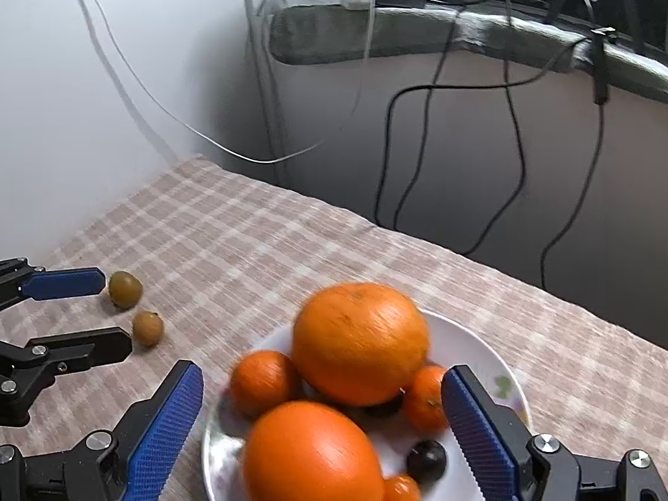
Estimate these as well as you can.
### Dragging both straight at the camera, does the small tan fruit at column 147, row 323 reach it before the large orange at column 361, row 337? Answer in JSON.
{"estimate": "no"}

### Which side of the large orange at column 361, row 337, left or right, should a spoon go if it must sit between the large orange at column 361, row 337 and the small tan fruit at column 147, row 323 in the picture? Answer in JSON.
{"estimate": "left"}

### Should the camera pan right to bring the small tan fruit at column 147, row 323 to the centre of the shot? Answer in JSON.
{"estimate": "no"}

